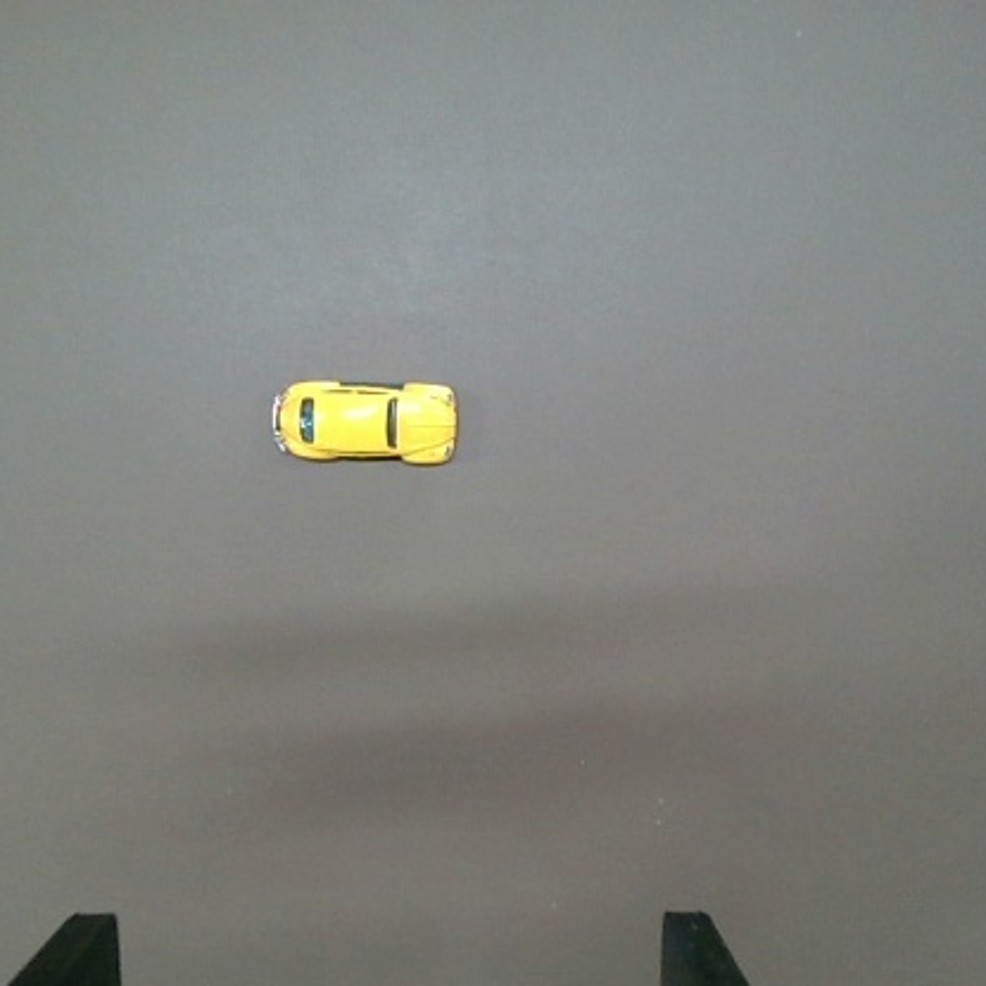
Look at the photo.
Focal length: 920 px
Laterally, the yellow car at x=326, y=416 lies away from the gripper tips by 0.064 meters to the left.
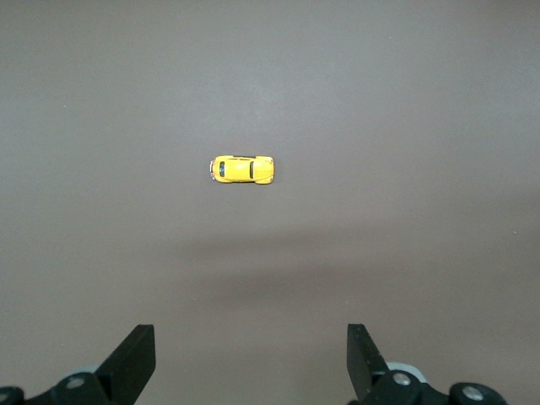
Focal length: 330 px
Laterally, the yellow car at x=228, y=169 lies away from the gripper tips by 0.065 meters to the left.
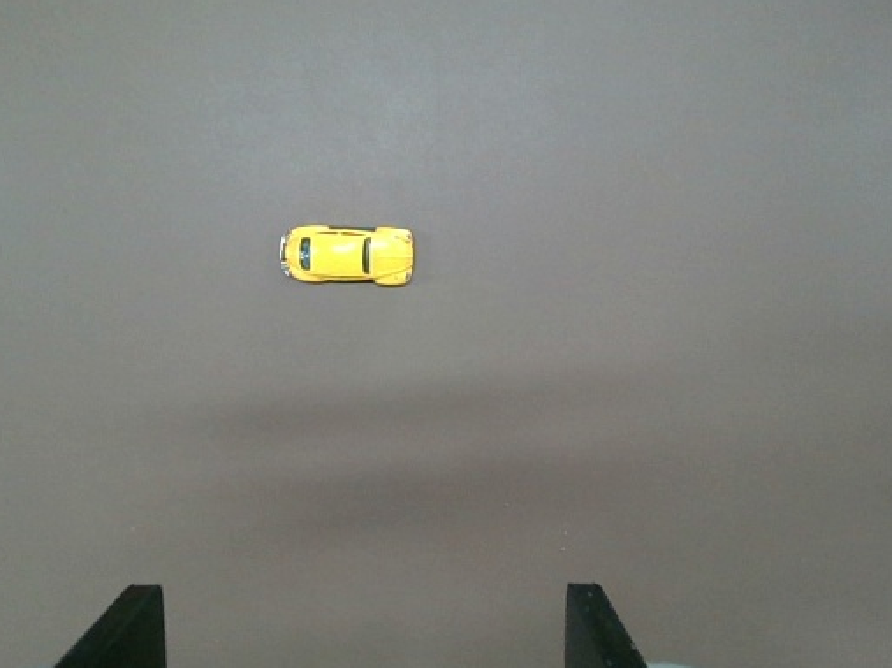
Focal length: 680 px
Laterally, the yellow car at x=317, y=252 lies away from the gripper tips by 0.065 meters to the left.
